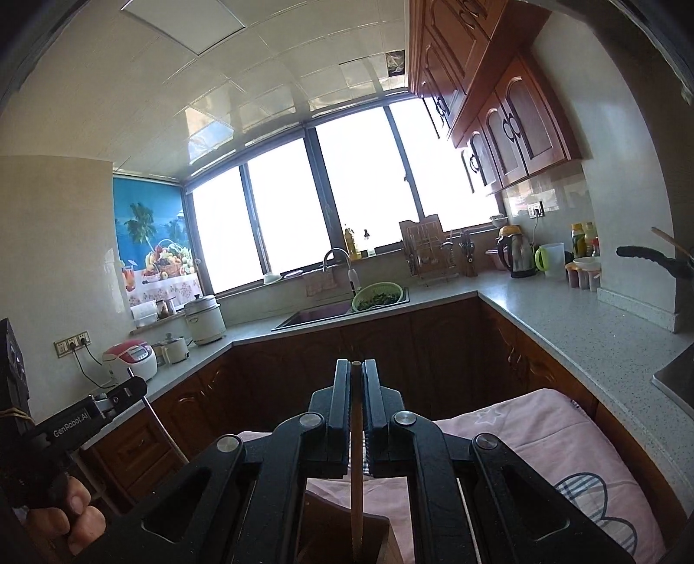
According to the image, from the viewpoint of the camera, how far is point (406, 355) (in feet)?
4.418

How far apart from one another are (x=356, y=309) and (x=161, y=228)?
182.1 cm

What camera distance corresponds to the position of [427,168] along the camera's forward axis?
6.000ft

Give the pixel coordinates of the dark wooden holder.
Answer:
[325, 529]

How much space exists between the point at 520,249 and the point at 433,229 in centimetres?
60.7

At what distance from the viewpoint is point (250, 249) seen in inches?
86.82

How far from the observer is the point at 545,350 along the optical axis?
22.52 inches

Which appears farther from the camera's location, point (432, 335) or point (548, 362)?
point (432, 335)

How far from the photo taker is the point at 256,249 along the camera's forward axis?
2192 mm

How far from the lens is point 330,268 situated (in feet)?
6.222

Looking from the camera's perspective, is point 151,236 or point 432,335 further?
point 151,236

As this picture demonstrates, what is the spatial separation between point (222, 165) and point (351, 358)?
206.4 cm

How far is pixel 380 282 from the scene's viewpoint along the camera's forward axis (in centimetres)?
183.8

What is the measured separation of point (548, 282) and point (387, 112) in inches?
68.60

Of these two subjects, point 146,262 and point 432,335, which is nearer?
point 432,335

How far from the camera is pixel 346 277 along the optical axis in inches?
73.91

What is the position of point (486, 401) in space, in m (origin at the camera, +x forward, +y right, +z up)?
(1.286, 0.752, -0.583)

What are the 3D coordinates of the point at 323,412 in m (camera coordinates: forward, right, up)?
(0.085, -0.010, -0.039)
